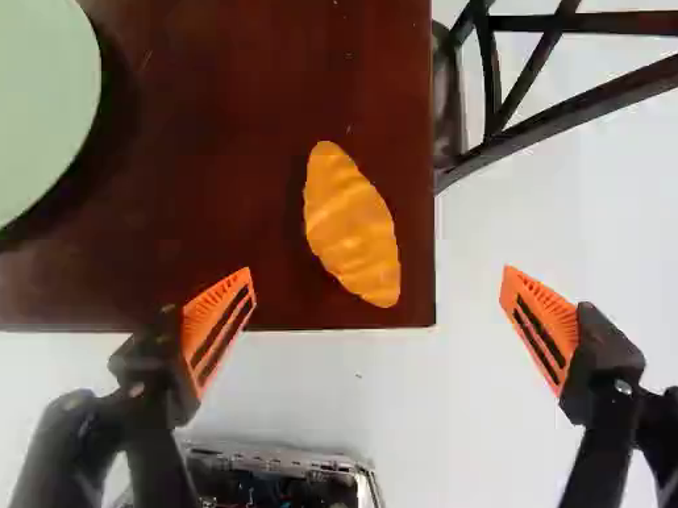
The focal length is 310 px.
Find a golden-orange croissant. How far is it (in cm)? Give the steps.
Location: (348, 220)
Opposite edges: (334, 145), (361, 296)
Span in the image = sqrt((361 - 334)**2 + (296 - 145)**2) = 153 px
Real span ~ 12.0 cm
Depth = focal length * real span / span in the image = 310 * 12.0 / 153 = 24.3 cm
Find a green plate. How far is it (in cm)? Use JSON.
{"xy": [20, 46], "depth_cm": 23.8}
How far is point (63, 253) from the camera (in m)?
0.229
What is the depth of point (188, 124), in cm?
26.3
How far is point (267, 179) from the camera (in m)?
0.267
